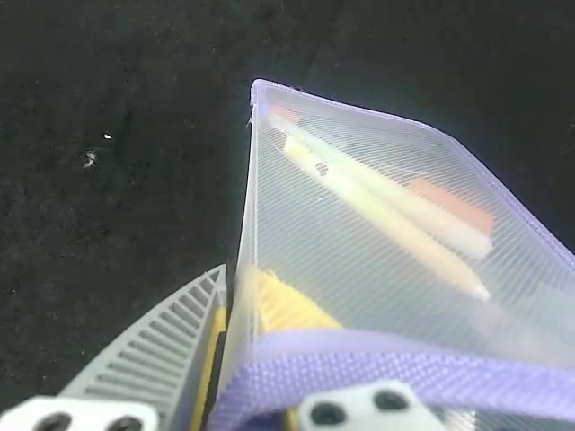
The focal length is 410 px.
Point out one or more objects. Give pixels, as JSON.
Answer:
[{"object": "translucent purple pouch", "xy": [377, 233]}, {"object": "yellow-green pen", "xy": [386, 215]}]

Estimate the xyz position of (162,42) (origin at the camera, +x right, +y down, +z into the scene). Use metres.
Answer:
(-0.070, -0.101, 0.248)

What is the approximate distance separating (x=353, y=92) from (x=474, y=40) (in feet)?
0.284

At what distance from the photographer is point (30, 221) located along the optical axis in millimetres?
247

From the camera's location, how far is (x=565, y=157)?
0.276 m

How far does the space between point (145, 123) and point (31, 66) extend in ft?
0.237

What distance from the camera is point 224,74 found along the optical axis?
0.253m

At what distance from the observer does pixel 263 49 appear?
254 mm

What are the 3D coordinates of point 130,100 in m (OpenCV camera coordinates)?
(-0.089, -0.067, 0.249)

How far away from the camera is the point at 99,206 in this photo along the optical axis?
0.823ft

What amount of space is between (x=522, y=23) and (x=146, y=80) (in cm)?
24.5

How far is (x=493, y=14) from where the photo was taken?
26.6cm

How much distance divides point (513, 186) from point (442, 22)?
11.7cm

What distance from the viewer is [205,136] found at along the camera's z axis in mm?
254

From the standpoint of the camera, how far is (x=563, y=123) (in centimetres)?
27.5
